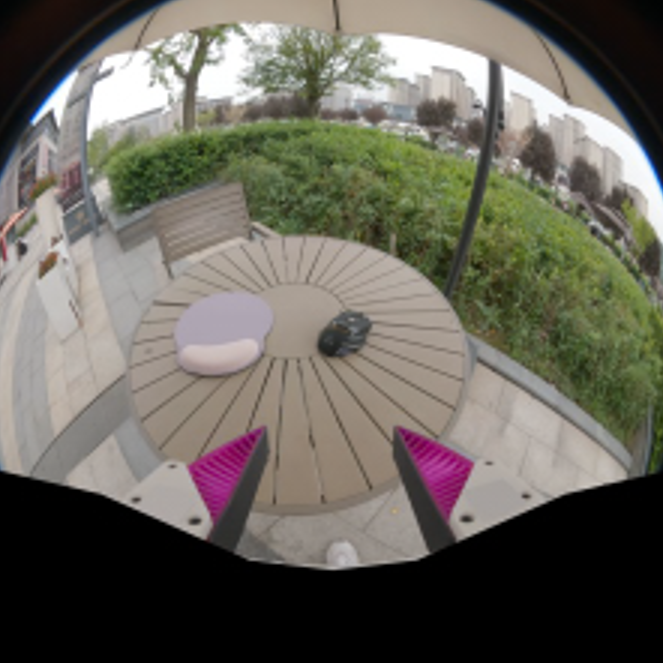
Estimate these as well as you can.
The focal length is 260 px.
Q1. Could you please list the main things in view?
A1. Round table, mouse, mouse pad, bench, hedge, trees, buildings

Q2. Tell me how far into the scene the round wooden slatted table at [298, 403] sits, measured from the camera.
A2. approximately 44.3 centimeters

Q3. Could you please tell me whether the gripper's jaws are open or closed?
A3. Open

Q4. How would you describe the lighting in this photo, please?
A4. Soft, overcast daylight

Q5. Please verify whether the lens is less than 47 centimeters from the thin pole at [478, 184].
A5. no

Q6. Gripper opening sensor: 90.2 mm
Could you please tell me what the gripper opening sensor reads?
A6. The gripper opening sensor reads 90.2 mm.

